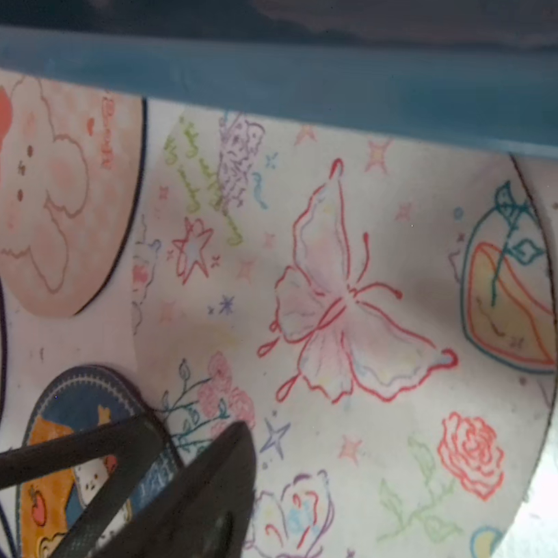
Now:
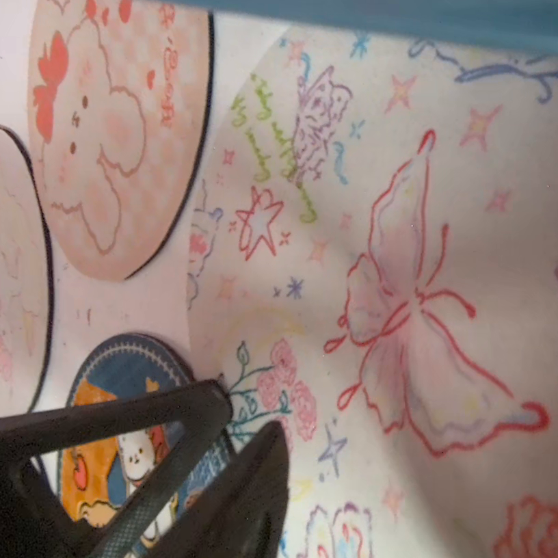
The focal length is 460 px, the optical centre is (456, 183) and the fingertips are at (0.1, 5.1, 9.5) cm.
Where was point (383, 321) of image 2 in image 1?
[318, 317]
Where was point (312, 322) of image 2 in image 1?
[244, 333]
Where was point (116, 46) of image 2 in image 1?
[57, 97]
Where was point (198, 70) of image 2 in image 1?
[133, 116]
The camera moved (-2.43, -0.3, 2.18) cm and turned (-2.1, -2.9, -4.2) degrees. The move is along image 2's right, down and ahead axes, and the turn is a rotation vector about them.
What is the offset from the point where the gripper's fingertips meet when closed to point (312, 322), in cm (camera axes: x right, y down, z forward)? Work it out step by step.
Match in image 1: (244, 333)
Lens distortion: small
Without the rotation = (244, 333) rotated by (2.1, 2.9, 4.2) degrees = (264, 297)
Shift in x = 264 - 312 = -48 px
Pixels from centre = 264 - 456 = -192 px
Depth = (focal length * move right - pixels from centre * move ahead) / shift = (460 * (-2.43) - (-192) * 2.18) / (-48) = (-1117.8 - (-418.56)) / (-48) = -699.24 / (-48) = 14.6 cm
Right of the camera: about -4.5 cm
Down from the camera: about 4.1 cm
From the fingertips = (right, down, depth) - fingertips = (-4.5, 4.1, 14.6) - (0.1, 5.1, 9.5) = (-4.6, -1.0, 5.1) cm
If I closed now, would that point be between the fingertips? no
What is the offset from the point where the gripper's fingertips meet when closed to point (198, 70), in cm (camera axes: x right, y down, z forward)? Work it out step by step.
Match in image 1: (133, 116)
Lens distortion: small
Without the rotation = (133, 116) rotated by (2.1, 2.9, 4.2) degrees = (171, 79)
Shift in x = 171 - 198 = -27 px
Pixels from centre = 171 - 456 = -285 px
Depth = (focal length * move right - pixels from centre * move ahead) / shift = (460 * (-2.43) - (-285) * 2.18) / (-27) = (-1117.8 - (-621.3)) / (-27) = -496.5 / (-27) = 18.4 cm
Right of the camera: about -10.2 cm
Down from the camera: about -4.2 cm
From the fingertips = (right, down, depth) - fingertips = (-10.2, -4.2, 18.4) - (0.1, 5.1, 9.5) = (-10.3, -9.3, 8.9) cm
If I closed now, would that point be between the fingertips? no
